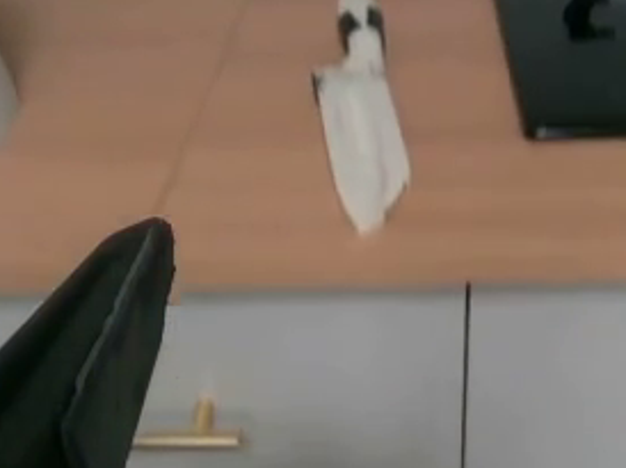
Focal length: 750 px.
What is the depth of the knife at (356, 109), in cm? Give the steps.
Actual size ≈ 4.2 cm
Endpoints: (320, 116), (394, 103)
Size in pixels = sqrt((394 - 320)^2 + (116 - 103)^2) = 75 px
Depth = focal length * actual size / size in pixels = 750 * 4.2 / 75 = 42.0 cm
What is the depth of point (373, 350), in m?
0.399
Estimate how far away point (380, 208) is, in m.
0.351
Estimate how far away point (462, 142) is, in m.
0.402
